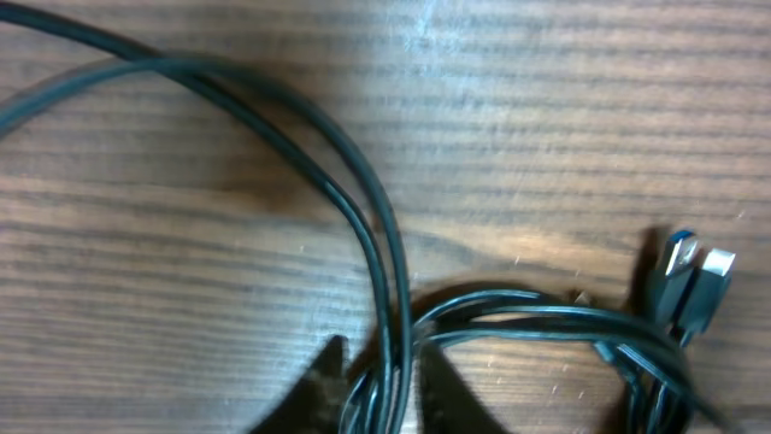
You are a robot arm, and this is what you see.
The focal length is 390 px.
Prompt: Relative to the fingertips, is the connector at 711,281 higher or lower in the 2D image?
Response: higher

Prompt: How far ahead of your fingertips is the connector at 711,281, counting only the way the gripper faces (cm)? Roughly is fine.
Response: 4 centimeters

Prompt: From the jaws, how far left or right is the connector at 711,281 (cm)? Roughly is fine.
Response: 11 centimeters right

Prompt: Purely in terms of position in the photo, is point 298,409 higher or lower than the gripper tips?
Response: lower

